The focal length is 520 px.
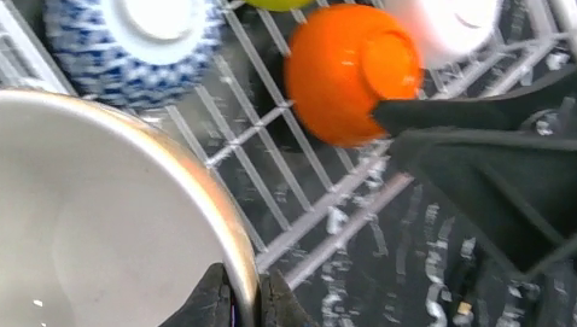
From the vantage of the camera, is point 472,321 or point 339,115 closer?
point 339,115

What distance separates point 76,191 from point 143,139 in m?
0.070

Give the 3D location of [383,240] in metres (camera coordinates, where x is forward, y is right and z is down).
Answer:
(0.525, 0.094, 0.078)

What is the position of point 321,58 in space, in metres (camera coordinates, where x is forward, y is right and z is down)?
(0.396, 0.024, -0.077)

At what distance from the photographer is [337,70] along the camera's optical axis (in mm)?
393

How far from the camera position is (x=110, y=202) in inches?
7.00

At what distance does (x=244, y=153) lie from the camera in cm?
44.9

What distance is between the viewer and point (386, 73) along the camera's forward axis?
1.306 ft

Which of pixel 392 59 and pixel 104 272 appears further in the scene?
pixel 392 59

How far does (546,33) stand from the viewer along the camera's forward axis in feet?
1.588

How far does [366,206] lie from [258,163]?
119mm

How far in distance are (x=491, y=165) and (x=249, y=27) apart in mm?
283

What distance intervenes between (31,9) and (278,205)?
0.809ft

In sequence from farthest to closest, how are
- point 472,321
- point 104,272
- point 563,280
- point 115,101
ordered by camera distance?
point 563,280 → point 472,321 → point 115,101 → point 104,272

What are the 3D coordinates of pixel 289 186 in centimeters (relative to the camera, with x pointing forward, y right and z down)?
(47.0, 0.0, 2.1)

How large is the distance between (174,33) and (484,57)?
402 mm

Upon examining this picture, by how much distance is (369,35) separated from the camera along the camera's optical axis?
0.394 m

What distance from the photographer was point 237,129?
0.446 meters

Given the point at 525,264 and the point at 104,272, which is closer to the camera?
the point at 104,272

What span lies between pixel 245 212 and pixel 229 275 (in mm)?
327

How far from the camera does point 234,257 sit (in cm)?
11.8

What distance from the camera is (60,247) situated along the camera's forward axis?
7.36 inches

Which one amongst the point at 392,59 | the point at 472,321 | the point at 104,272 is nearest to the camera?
the point at 104,272
